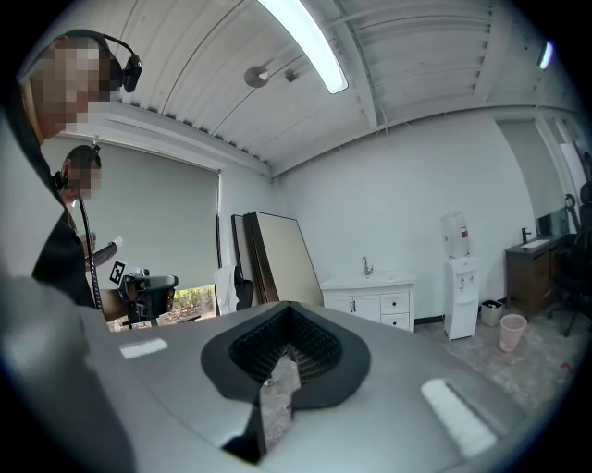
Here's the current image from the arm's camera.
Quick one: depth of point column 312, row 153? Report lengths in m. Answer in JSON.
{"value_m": 2.15}
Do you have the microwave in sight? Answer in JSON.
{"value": false}
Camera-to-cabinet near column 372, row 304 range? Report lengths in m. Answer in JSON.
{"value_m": 1.28}
